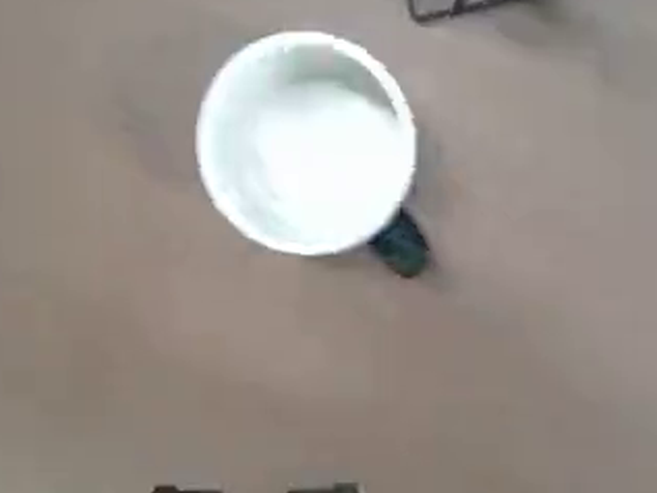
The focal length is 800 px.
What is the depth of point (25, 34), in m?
0.454
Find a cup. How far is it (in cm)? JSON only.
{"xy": [307, 127], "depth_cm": 42.9}
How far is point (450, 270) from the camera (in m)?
0.431
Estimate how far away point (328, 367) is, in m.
0.455
